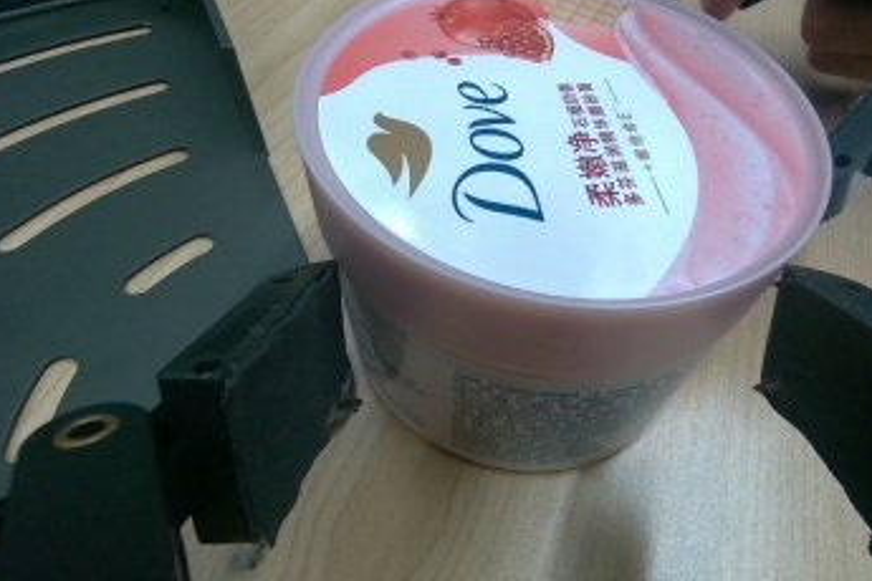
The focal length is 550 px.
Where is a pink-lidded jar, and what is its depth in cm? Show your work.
Position in the image: (567, 147)
Endpoints: (337, 23), (709, 346)
Size in the image = √((709 − 337)² + (346 − 23)²) = 493 px
True size ≈ 8.3 cm
Depth = focal length × true size / size in the image = 550 × 8.3 / 493 = 9.3 cm
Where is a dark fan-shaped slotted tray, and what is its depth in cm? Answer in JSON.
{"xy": [54, 306], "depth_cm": 14.1}
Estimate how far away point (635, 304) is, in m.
0.077
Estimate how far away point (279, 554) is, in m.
0.113
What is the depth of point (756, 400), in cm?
14.6
